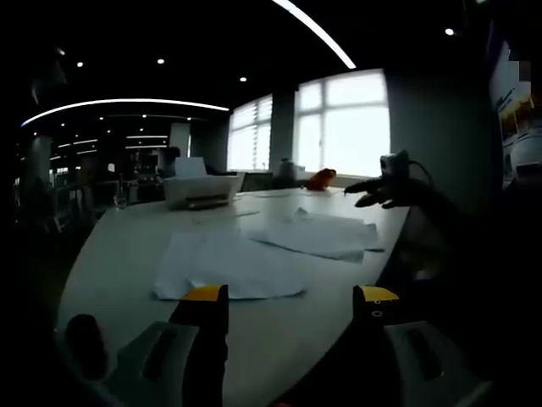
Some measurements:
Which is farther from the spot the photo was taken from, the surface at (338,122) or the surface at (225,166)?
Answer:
surface at (225,166)
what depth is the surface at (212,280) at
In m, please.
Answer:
0.27
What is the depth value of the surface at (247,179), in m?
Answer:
2.20
